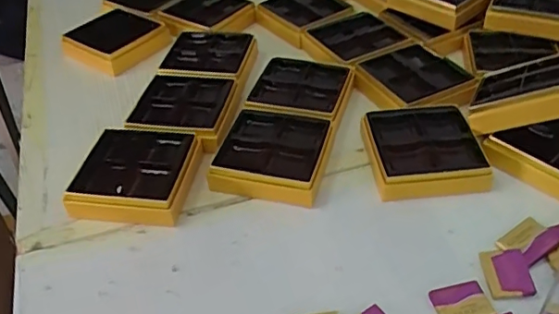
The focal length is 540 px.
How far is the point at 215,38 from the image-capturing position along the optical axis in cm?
68.0

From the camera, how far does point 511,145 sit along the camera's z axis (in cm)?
50.7

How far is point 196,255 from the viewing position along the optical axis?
1.470 feet

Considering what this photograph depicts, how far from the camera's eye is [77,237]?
1.540 ft

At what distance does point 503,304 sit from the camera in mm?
399

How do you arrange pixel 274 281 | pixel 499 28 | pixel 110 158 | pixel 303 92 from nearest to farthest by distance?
pixel 274 281, pixel 110 158, pixel 303 92, pixel 499 28

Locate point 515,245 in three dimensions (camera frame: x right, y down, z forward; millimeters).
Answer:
(189, 71, 432)

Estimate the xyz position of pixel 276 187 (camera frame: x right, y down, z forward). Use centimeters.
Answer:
(-0.3, 2.7, 47.6)

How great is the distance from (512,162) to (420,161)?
87 mm

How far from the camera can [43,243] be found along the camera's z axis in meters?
0.467

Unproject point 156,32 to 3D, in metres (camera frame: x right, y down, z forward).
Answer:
(-0.158, -0.161, 0.697)

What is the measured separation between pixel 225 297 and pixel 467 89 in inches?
12.80

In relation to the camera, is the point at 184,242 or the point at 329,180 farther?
the point at 329,180

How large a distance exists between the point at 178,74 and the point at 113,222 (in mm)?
207

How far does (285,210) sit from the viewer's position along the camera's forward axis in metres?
0.477

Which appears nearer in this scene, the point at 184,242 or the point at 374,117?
the point at 184,242

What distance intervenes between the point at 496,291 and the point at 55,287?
34.4 centimetres

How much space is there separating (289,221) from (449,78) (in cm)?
28.1

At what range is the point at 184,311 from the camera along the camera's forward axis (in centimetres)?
41.1

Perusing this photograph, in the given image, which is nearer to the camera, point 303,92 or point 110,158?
point 110,158

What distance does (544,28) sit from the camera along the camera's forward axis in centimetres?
63.3

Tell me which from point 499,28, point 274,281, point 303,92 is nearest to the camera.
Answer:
point 274,281

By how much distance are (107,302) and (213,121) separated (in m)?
0.205
